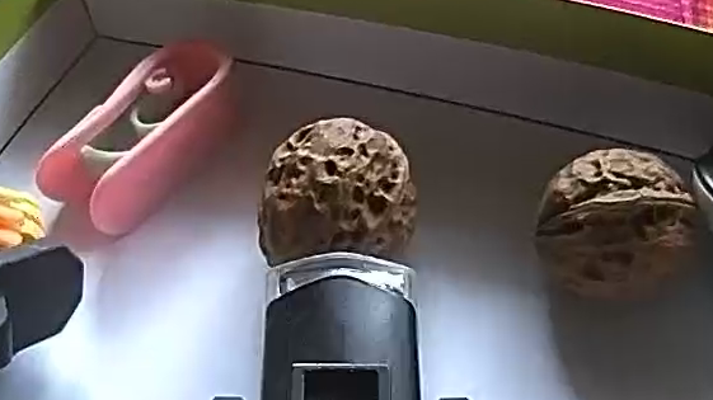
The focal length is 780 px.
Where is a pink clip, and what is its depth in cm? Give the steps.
Position in the image: (156, 127)
Opposite edges: (78, 202), (224, 56)
Apparent span = sqrt((224 - 78)**2 + (202 - 56)**2) = 206 px
Physical span ~ 4.6 cm
Depth = focal length * physical span / apparent span = 780 * 4.6 / 206 = 17.4 cm
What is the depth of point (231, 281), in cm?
15.5
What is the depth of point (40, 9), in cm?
18.4
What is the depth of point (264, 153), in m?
0.174
